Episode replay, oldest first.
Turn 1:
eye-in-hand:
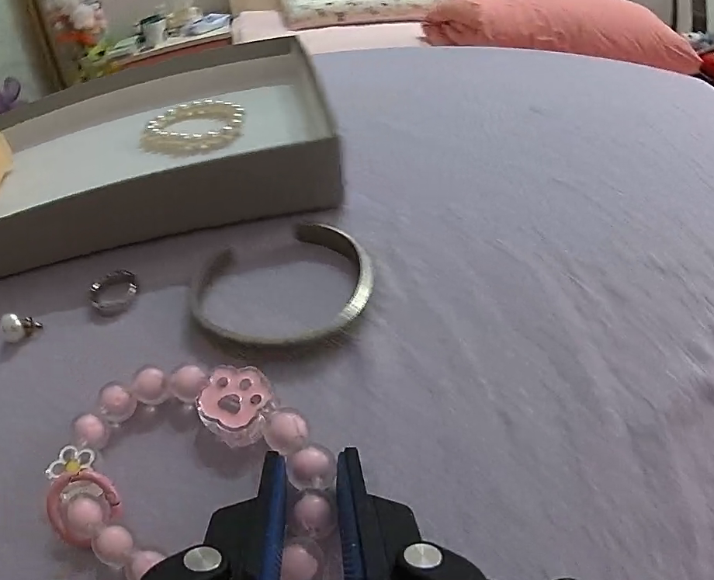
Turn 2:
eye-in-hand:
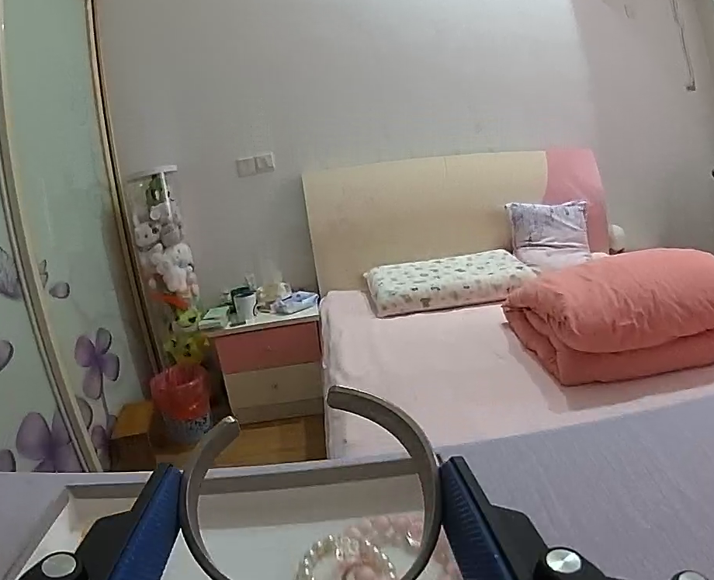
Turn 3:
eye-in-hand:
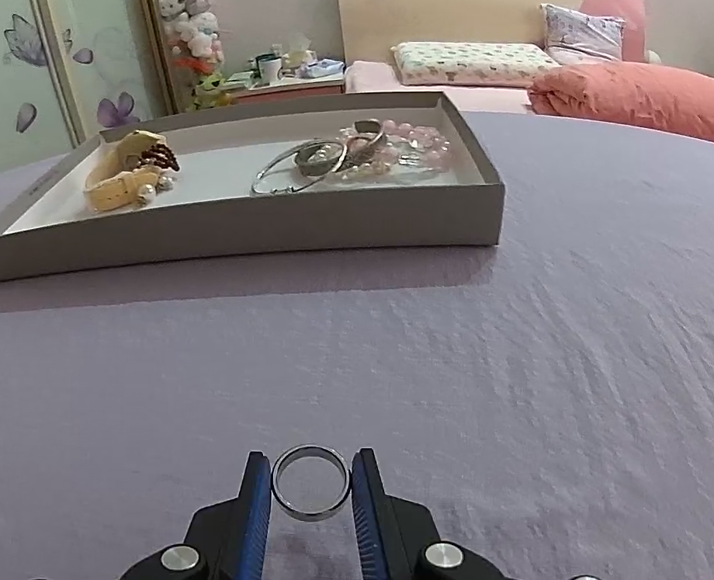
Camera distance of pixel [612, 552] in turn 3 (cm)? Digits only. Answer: 11.3
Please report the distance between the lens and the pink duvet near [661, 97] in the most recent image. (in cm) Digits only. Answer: 97.5
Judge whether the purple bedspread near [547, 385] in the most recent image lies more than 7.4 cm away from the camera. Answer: Yep
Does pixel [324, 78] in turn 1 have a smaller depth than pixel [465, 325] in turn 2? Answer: Yep
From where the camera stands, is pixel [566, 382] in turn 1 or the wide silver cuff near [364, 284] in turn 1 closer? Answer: pixel [566, 382] in turn 1
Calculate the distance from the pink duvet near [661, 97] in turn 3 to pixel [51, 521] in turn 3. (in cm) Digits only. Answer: 136.5
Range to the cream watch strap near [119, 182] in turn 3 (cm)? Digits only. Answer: 31.1
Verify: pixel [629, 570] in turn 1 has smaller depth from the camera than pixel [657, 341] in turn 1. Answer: Yep
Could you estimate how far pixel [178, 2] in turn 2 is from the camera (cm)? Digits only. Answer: 195.8
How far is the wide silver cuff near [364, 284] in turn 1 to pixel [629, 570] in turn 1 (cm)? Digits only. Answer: 12.4
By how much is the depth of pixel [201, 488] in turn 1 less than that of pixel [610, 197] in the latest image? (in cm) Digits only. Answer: 17.3
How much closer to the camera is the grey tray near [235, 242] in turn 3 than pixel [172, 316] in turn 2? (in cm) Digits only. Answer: 185.5
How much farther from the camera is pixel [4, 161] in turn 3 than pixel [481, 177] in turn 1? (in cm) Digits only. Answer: 82.7
